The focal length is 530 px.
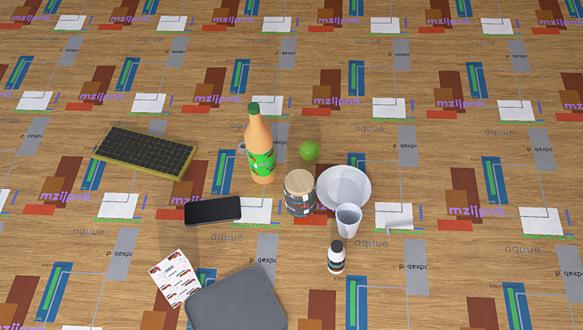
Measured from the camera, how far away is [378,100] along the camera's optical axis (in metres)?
1.709

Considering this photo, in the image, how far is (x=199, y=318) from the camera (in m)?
1.321

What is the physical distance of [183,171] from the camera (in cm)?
156.8

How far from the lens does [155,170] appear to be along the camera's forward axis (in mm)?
1574

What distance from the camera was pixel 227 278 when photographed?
4.507 ft

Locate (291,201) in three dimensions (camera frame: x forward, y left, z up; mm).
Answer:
(1410, 1, -96)

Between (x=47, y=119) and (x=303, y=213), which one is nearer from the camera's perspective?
(x=303, y=213)

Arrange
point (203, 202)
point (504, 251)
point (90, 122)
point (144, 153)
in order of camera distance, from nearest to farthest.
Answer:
1. point (504, 251)
2. point (203, 202)
3. point (144, 153)
4. point (90, 122)

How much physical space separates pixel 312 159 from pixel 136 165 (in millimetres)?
528

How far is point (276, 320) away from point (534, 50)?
1261 millimetres

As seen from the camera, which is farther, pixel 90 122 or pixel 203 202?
pixel 90 122

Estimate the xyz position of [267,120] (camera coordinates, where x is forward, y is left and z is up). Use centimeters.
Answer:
(168.2, 7.5, 14.1)

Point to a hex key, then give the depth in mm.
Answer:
[396,225], 1437 mm

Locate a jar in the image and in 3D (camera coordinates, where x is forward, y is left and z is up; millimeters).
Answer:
[300, 192], at (1373, -22, -72)

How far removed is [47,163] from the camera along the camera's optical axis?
5.337 feet

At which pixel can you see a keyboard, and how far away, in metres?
(145,152), 1.612 metres

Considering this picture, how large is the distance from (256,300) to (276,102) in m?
0.667

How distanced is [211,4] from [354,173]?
94.2 centimetres

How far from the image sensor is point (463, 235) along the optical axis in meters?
1.420

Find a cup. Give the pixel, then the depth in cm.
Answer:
[348, 217], 143.4 cm

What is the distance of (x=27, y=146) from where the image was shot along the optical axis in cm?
166.8
